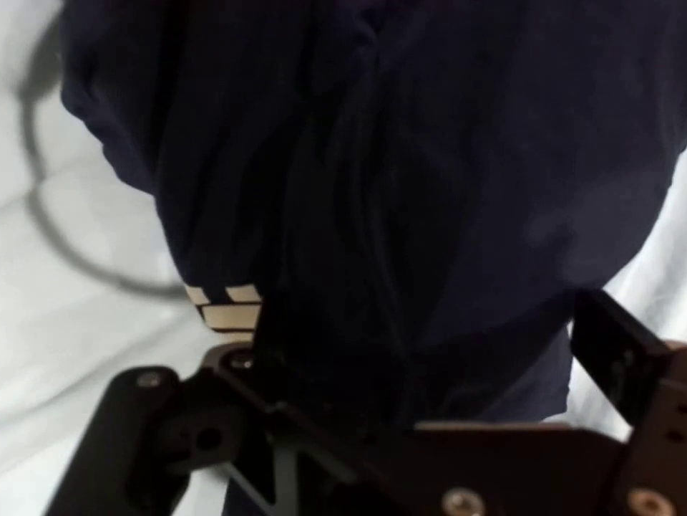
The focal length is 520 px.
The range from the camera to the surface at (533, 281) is 13.9 centimetres.
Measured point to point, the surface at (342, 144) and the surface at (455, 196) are 3.1 centimetres apart.
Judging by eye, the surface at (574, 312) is 15.7 centimetres from the camera.
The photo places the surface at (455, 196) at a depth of 12.9 centimetres.
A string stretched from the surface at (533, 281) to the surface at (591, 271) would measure 1.9 centimetres.
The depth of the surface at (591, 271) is 14.5 centimetres.
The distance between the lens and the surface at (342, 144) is 13.4 centimetres.
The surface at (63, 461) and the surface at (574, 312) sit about 20.6 centimetres from each other.
